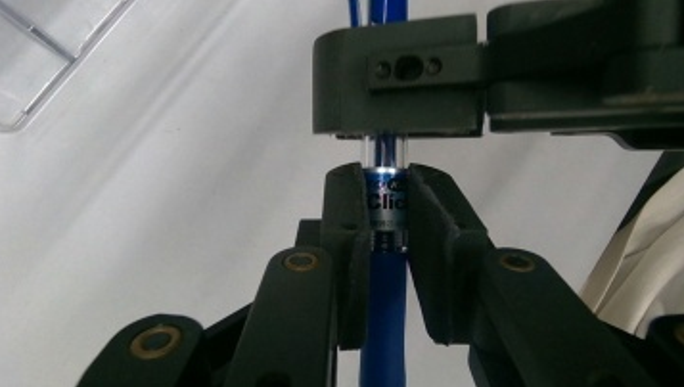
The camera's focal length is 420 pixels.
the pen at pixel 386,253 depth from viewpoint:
10.0 cm
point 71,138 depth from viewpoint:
18.5 cm
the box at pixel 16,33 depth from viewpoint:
18.3 cm
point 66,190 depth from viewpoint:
18.4 cm
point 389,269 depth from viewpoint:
10.0 cm
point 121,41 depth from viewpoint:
19.0 cm
